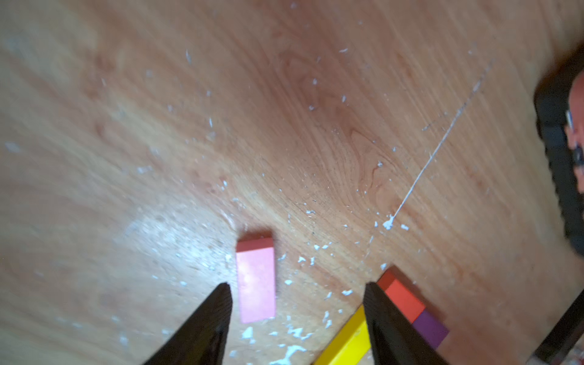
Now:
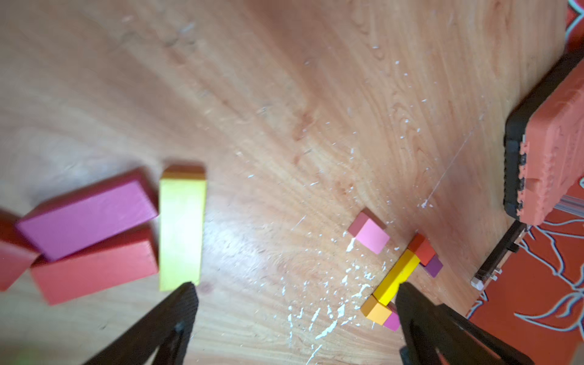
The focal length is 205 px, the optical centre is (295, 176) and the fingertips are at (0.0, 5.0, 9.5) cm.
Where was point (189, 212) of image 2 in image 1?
out of view
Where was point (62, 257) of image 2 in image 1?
out of view
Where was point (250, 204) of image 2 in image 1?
[21, 192]
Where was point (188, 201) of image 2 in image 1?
out of view
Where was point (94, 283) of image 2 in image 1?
out of view
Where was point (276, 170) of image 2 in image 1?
[62, 141]
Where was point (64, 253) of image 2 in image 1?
out of view
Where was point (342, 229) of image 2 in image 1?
[223, 249]
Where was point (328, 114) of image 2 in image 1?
[145, 59]
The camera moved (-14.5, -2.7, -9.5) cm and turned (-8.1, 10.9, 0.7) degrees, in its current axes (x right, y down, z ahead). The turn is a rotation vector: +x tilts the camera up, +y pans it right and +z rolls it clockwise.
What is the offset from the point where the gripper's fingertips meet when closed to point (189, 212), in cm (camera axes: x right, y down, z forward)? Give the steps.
Same point in image 1: out of view, so can't triangulate
Depth by eye ≈ 15.1 cm
Right of the camera ≈ -7.8 cm
Down from the camera ≈ 2.5 cm
From the fingertips = (right, down, depth) - fingertips = (-7.8, 2.5, 15.1) - (0.0, 5.0, 9.5) = (-7.8, -2.5, 5.6) cm
If I closed now, would that point be between the fingertips? no
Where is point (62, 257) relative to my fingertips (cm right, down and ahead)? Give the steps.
Same point in image 1: out of view, so can't triangulate
Depth by eye ≈ 12.8 cm
Right of the camera ≈ -14.6 cm
Down from the camera ≈ 4.7 cm
From the fingertips = (right, down, depth) - fingertips = (-14.6, 4.7, 12.8) - (0.0, 5.0, 9.5) = (-14.6, -0.3, 3.3) cm
If I closed now, would that point be between the fingertips? no
